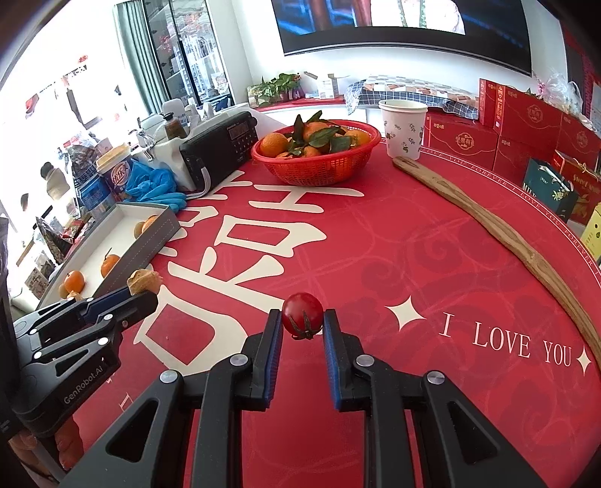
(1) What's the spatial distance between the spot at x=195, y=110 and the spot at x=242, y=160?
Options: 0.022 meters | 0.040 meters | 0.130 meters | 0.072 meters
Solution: 0.130 meters
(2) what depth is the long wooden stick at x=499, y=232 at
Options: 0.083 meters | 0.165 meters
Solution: 0.165 meters
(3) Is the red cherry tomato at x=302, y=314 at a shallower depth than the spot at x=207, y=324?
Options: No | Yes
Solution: Yes
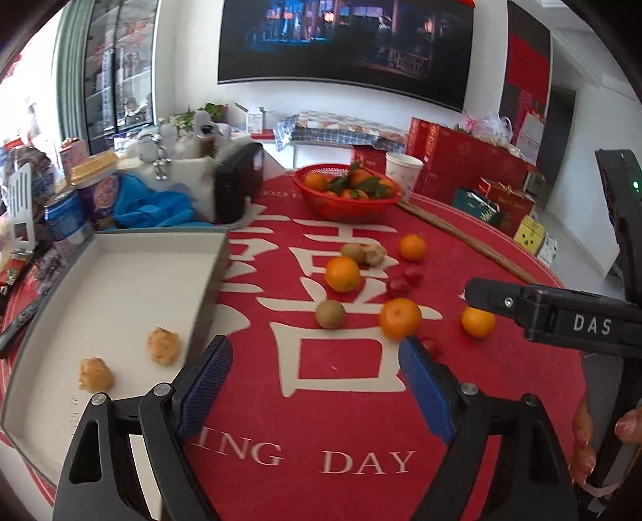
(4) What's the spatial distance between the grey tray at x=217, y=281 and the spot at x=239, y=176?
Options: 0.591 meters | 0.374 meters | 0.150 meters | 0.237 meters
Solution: 0.150 meters
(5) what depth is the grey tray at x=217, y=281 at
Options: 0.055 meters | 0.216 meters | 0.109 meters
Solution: 0.216 meters
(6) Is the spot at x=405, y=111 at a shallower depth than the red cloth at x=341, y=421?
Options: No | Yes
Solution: No
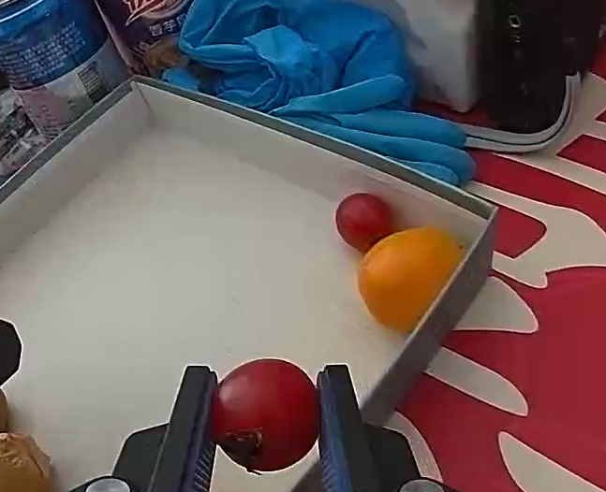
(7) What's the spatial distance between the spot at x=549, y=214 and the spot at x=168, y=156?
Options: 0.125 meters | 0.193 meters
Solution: 0.193 meters
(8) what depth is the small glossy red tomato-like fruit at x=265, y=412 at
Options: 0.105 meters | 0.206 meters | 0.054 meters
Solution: 0.105 meters
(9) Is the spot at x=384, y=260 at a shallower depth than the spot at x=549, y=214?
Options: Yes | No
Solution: Yes
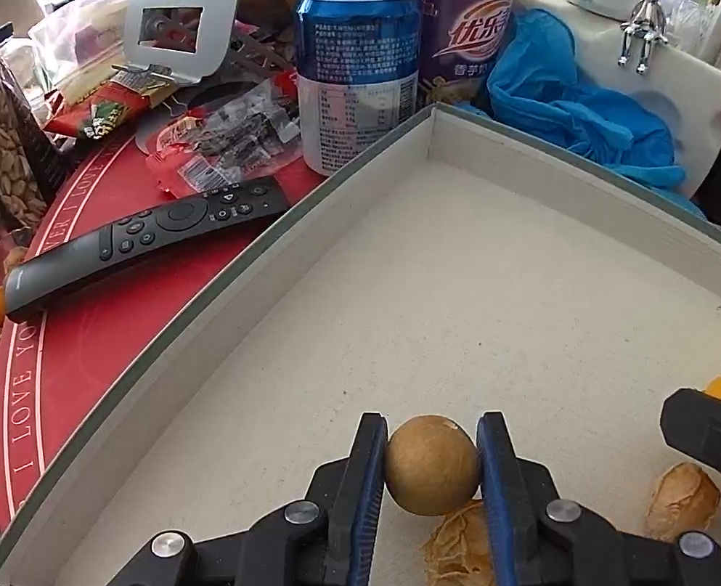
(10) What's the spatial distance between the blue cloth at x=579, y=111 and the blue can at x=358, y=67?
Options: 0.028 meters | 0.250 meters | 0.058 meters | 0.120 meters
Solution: 0.120 meters
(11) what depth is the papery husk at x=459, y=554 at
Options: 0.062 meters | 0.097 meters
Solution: 0.097 meters
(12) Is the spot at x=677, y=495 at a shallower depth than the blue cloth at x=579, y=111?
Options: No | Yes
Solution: Yes
